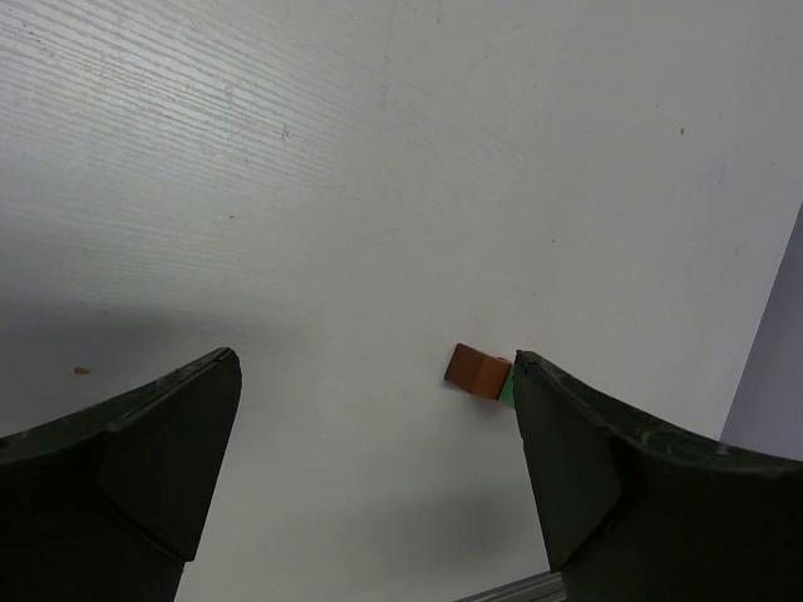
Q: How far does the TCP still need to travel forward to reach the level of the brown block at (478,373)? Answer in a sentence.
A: Depth-wise, along the approach, the brown block at (478,373) lies in front of the fingers by 4 in.
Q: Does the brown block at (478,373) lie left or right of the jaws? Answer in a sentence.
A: The side of the gripper that the brown block at (478,373) is on is the right.
